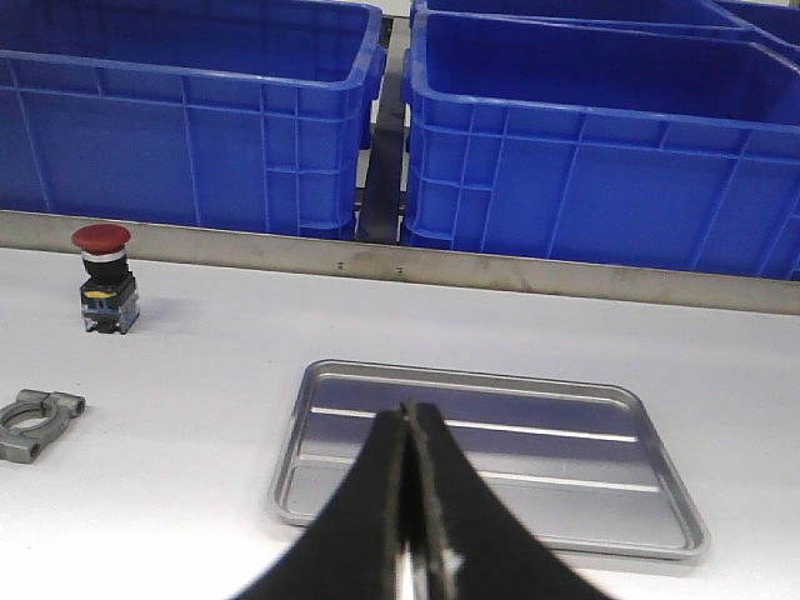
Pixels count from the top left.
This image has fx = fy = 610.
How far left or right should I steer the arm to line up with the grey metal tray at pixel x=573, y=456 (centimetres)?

Around 10.6 cm to the right.

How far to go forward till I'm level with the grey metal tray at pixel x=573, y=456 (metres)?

About 0.229 m along the axis.

